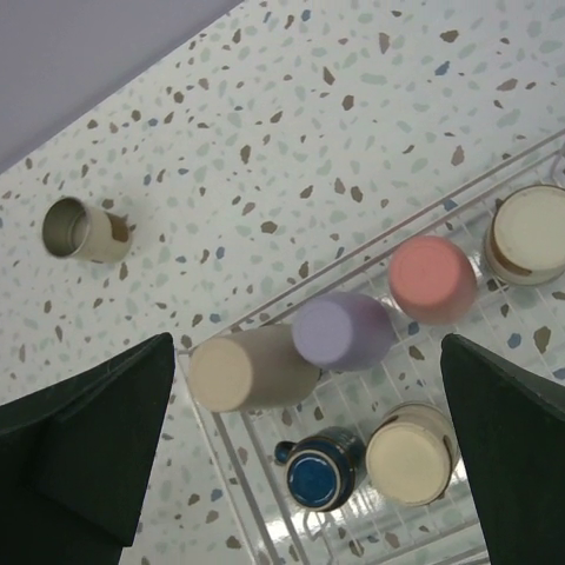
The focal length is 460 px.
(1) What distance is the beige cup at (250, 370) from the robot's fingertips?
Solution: about 22.1 cm
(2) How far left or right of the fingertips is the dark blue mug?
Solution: right: 1.5 cm
